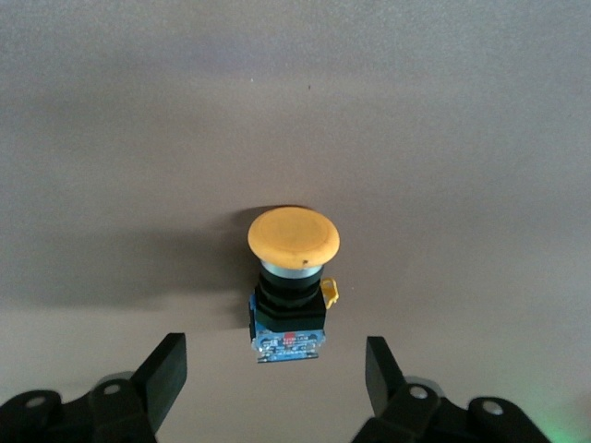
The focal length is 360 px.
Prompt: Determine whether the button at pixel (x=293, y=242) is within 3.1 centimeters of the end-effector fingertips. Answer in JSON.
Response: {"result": false}

